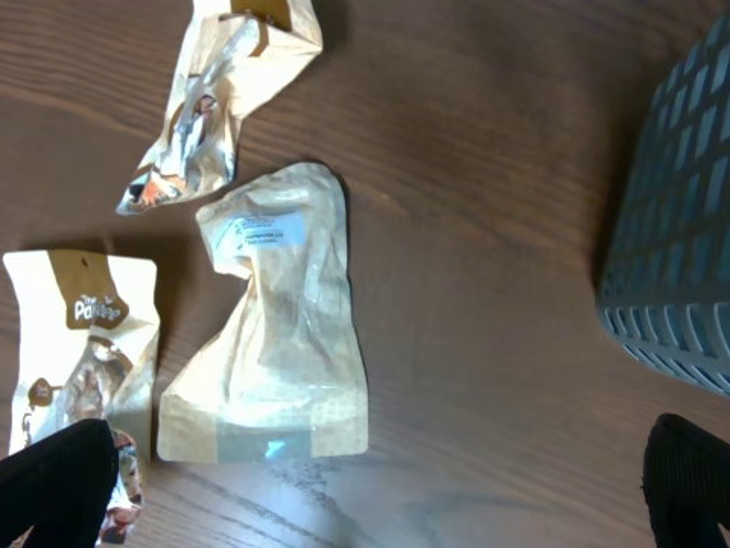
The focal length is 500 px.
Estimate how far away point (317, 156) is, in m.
0.405
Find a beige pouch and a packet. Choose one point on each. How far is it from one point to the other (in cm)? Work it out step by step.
Beige pouch: at (84, 291), depth ≈ 38.7 cm
Packet: at (263, 402), depth ≈ 36.1 cm
Gap across the image ≈ 16.7 cm
Depth gap = 38.7 − 36.1 = 2.6 cm
Distance = √(gap across the image² + depth gap²) = √(16.7² + 2.6²) = 16.9 cm
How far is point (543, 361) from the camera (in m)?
0.380
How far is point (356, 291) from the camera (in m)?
0.393
